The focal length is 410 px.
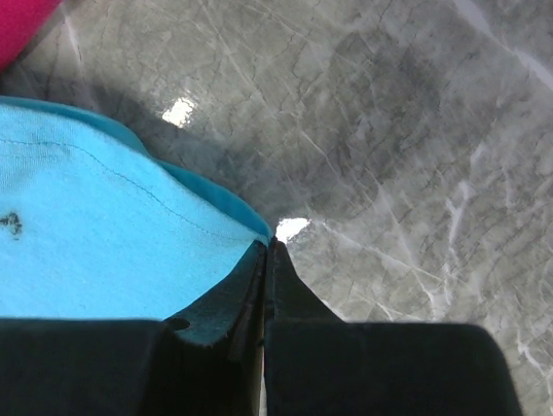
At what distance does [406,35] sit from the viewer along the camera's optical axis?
5.25 inches

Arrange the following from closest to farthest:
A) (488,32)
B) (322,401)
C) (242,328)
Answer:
(322,401), (242,328), (488,32)

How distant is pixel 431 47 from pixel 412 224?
67mm

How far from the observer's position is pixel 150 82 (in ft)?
0.479

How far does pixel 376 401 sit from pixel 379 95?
0.421 ft

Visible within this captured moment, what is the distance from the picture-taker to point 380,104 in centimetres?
14.4

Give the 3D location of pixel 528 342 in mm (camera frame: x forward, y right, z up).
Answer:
(184, 117, -62)

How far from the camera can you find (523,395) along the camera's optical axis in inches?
7.81

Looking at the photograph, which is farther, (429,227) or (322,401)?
(429,227)

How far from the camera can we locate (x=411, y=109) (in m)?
0.144

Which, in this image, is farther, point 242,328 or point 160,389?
point 242,328

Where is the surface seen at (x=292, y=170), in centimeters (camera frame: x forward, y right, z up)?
(15.6, 0.6, 1.5)

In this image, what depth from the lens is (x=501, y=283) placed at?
172 mm

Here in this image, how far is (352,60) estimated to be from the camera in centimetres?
13.8

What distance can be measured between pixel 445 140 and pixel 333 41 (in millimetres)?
55

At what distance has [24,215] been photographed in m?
0.170

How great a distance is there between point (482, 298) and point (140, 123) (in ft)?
0.528

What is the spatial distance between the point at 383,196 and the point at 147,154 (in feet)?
0.302

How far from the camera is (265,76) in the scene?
14.2 cm

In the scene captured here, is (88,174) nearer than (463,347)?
No

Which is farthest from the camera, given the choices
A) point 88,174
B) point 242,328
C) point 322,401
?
point 88,174

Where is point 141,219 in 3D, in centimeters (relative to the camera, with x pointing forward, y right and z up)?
(16.5, -5.5, -0.5)

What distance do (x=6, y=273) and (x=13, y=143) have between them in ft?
0.222
